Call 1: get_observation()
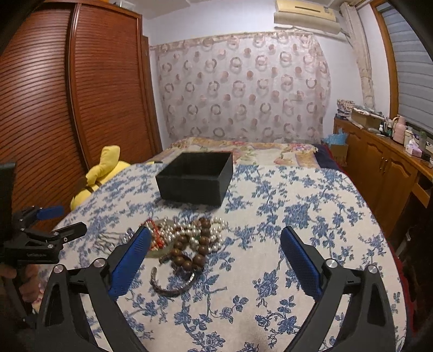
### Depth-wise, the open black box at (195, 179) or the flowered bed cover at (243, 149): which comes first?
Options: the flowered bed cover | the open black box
the open black box

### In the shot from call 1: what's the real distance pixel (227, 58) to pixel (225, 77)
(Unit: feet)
1 foot

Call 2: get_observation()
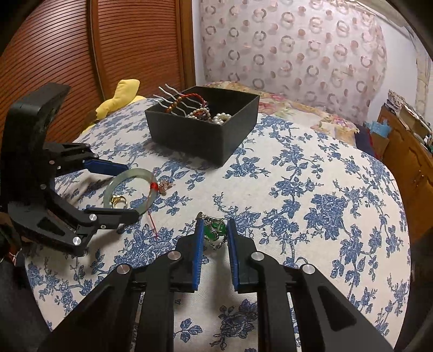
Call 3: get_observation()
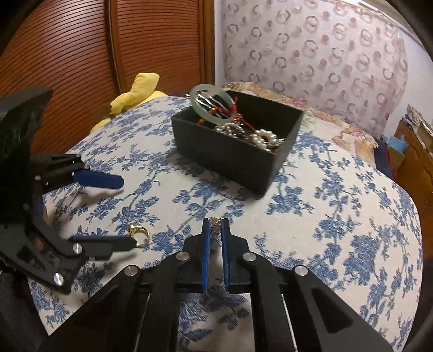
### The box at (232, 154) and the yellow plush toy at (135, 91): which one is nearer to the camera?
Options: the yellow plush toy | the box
the box

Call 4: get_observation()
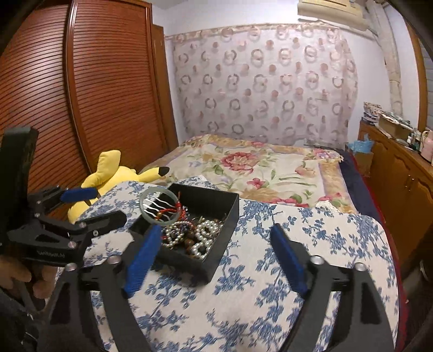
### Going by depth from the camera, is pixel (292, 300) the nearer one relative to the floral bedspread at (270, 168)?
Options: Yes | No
Yes

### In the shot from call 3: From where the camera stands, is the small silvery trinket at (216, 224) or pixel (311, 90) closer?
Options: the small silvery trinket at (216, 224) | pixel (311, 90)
the small silvery trinket at (216, 224)

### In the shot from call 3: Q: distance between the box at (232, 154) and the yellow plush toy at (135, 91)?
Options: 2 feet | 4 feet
2 feet

